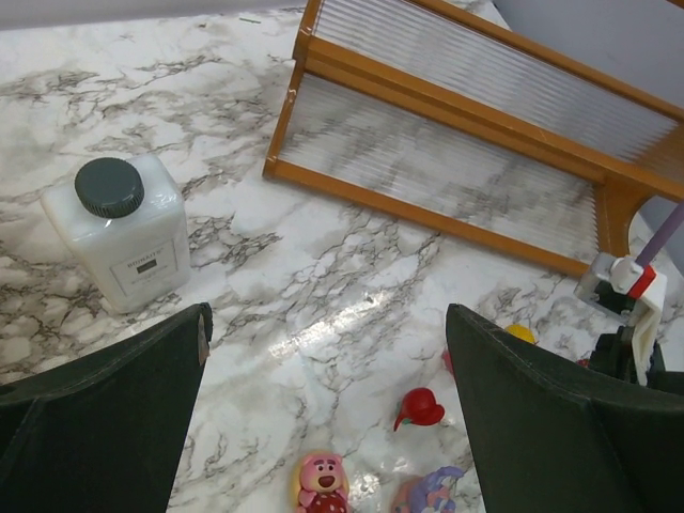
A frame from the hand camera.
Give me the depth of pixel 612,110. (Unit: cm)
50.6 centimetres from the camera.
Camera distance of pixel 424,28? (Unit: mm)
Estimated at 441 millimetres.
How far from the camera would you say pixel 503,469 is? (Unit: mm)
I'd estimate 97 millimetres.
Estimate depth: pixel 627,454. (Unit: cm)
5.5 centimetres from the camera.
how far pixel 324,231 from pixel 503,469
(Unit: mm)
About 397 millimetres, straight-line.
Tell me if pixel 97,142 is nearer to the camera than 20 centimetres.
Nope
